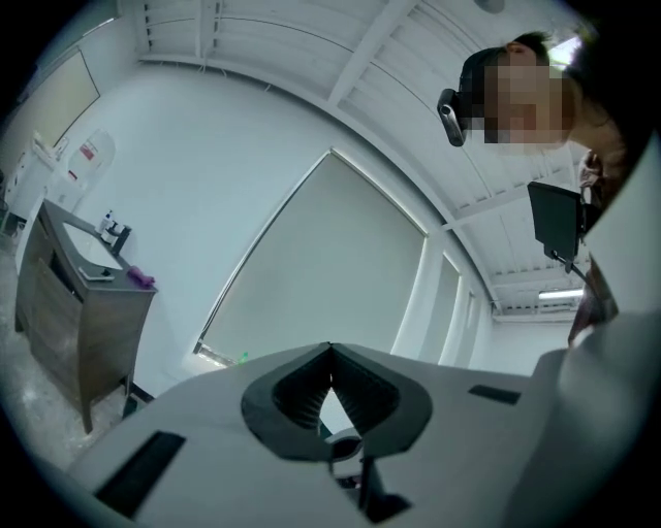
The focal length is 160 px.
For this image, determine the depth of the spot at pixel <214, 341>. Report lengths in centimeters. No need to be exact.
about 84 centimeters
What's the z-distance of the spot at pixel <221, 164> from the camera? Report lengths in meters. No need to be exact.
about 0.84 meters
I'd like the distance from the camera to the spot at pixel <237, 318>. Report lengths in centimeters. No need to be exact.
about 93 centimeters
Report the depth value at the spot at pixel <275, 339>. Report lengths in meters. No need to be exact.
about 1.00 meters
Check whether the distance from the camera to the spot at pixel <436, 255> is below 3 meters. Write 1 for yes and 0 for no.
1
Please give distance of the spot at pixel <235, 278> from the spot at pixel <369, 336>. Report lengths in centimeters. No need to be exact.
about 119 centimeters
